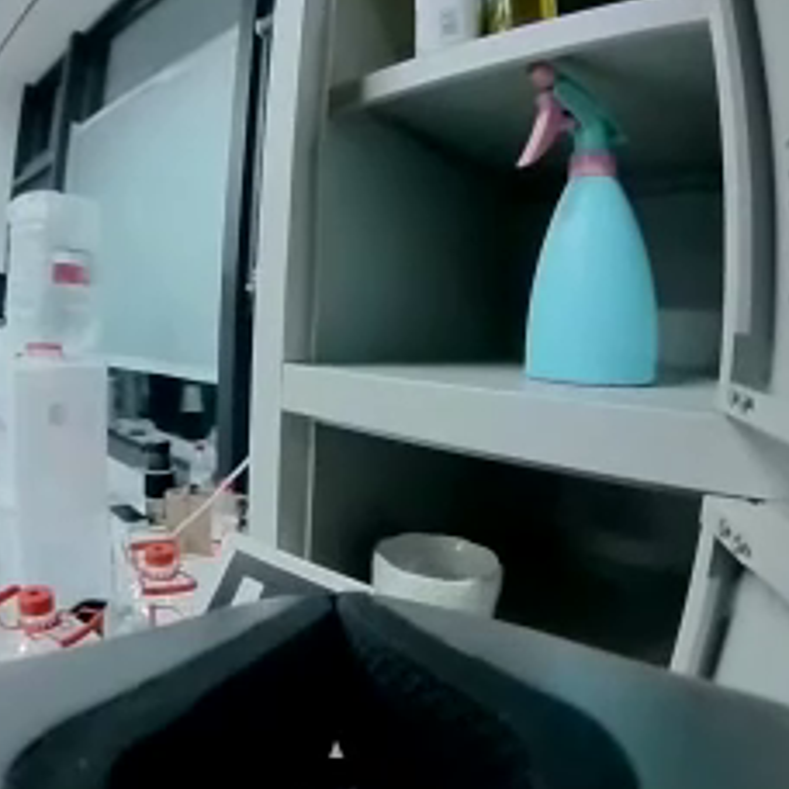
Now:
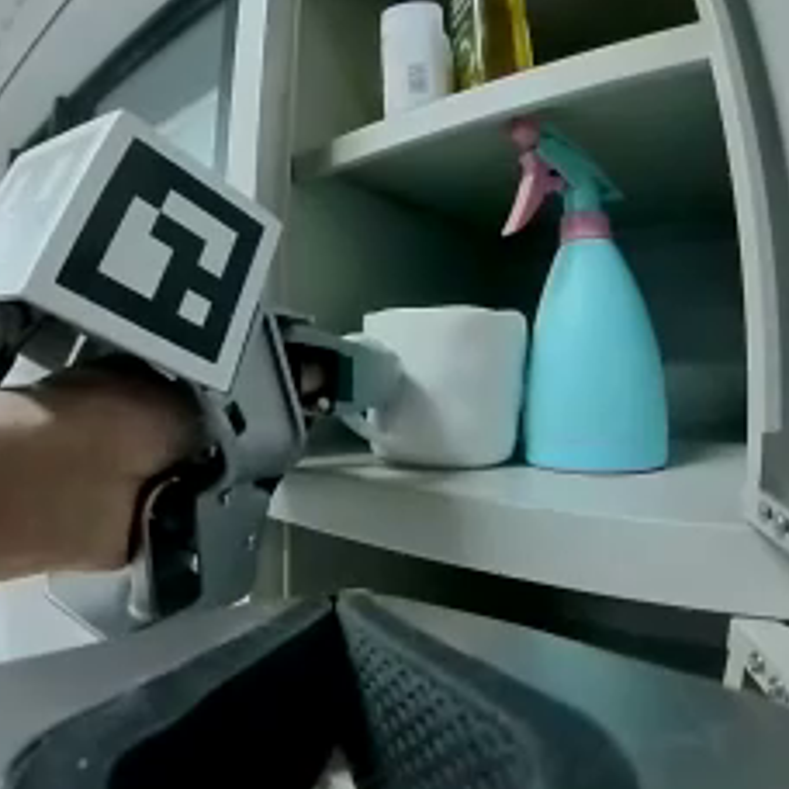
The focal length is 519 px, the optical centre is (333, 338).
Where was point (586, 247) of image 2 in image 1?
[592, 183]
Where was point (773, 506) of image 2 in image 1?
[740, 391]
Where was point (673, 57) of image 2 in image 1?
[678, 15]
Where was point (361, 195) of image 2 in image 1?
[389, 129]
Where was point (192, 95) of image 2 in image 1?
[212, 30]
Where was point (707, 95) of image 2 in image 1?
[705, 50]
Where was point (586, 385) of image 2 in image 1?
[588, 307]
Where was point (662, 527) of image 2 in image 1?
[646, 414]
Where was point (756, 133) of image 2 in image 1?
[742, 83]
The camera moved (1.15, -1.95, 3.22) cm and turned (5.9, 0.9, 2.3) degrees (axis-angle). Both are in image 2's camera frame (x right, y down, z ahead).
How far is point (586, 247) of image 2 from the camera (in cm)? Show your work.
In image 1: (592, 183)
Lens distortion: too large to triangulate
Depth ≈ 28.0 cm
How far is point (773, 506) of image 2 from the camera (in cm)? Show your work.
In image 1: (740, 391)
Lens distortion: too large to triangulate
Depth ≈ 11.9 cm
